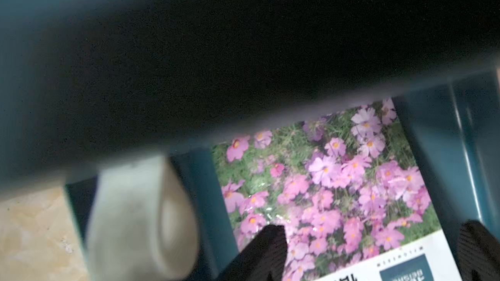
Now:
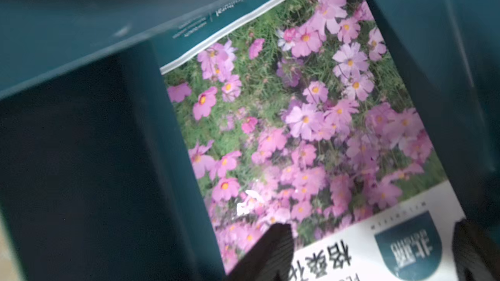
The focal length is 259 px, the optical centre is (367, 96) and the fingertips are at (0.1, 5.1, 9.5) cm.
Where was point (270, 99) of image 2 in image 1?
[296, 150]
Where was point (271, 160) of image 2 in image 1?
[294, 201]
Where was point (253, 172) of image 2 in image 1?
[278, 210]
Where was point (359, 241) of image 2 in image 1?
[366, 275]
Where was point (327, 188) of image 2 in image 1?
[341, 229]
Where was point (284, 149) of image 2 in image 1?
[306, 193]
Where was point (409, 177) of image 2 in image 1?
[410, 225]
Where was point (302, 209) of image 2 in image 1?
[319, 245]
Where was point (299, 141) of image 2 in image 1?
[319, 187]
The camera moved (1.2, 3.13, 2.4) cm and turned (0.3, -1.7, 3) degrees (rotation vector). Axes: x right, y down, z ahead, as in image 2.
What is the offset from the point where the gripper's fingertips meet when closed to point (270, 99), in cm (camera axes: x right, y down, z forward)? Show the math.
In image 1: (296, 150)
Lens distortion: small
Without the rotation = (296, 150) rotated by (-0.3, 1.7, -3) degrees = (307, 154)
Disparity in y = 154 - 99 = 55 px
Pixels from centre = 154 - 96 = 58 px
Depth = (focal length * move down - pixels from centre * move ahead) / disparity = (259 * 3.13 - 58 * 2.4) / 55 = (810.67 - 139.2) / 55 = 671.47 / 55 = 12.2 cm
Right of the camera = (x - centre x) * depth / focal length = (270 - 367) * 12.2 / 259 = -4.6 cm
Down from the camera = (y - centre y) * depth / focal length = (99 - 96) * 12.2 / 259 = 0.1 cm
Offset = (right, down, depth) - fingertips = (-4.6, 0.1, 12.2) - (0.1, 5.1, 9.5) = (-4.7, -5.0, 2.7) cm
Between the fingers? no
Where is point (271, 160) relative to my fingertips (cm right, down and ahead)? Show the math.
In image 1: (294, 201)
Lens distortion: small, but non-square pixels can throw off triangulation
Depth: about 12.5 cm
Right of the camera: about -4.7 cm
Down from the camera: about 2.9 cm
Offset = (right, down, depth) - fingertips = (-4.7, 2.9, 12.5) - (0.1, 5.1, 9.5) = (-4.8, -2.2, 3.0) cm
Between the fingers? no
